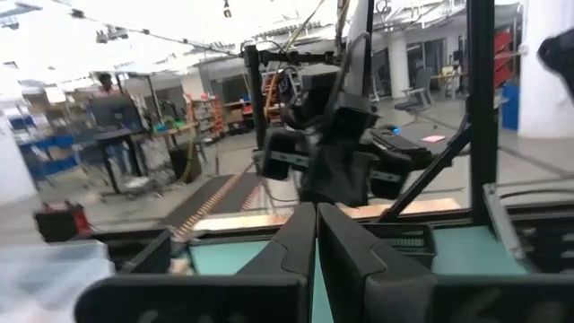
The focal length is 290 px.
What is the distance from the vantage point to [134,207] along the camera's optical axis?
12.143ft

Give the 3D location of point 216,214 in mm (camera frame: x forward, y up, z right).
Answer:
(3078, -535, -774)

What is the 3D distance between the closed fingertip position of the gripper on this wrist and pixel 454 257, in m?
0.576

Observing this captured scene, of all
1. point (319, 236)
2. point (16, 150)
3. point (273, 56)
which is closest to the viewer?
point (319, 236)

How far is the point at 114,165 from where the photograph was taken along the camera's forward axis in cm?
432.5

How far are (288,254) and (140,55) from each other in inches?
221.93

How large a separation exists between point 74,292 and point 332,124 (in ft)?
1.016

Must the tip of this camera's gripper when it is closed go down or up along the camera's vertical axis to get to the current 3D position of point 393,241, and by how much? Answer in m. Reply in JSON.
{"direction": "down", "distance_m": 0.145}

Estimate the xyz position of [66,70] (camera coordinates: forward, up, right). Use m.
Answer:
(4.427, 1.449, -3.436)

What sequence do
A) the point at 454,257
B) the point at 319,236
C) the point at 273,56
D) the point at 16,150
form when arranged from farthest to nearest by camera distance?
1. the point at 16,150
2. the point at 273,56
3. the point at 454,257
4. the point at 319,236

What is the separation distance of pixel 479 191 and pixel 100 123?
4.676 m

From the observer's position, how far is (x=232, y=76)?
16.866ft

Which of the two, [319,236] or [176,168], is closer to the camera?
[319,236]

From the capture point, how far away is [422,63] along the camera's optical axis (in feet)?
16.219

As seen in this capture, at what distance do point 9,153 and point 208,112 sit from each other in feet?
9.456

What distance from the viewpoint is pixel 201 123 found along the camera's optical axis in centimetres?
510.9

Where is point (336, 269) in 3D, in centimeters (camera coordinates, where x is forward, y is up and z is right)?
(7.6, -2.8, 1.2)

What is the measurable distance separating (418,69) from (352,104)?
532.4cm

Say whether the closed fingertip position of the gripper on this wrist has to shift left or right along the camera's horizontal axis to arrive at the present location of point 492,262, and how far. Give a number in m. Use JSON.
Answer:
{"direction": "right", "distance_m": 0.365}

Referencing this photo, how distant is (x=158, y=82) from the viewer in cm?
489.1

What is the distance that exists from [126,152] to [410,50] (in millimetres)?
4875

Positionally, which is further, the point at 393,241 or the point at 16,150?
the point at 16,150

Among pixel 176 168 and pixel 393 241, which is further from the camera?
pixel 176 168

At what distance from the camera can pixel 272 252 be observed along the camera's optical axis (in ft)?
0.218

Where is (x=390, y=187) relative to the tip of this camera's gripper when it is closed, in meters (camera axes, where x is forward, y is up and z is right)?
(0.287, -0.013, 0.128)

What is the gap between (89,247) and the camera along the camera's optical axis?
27.8cm

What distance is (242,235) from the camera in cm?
79.3
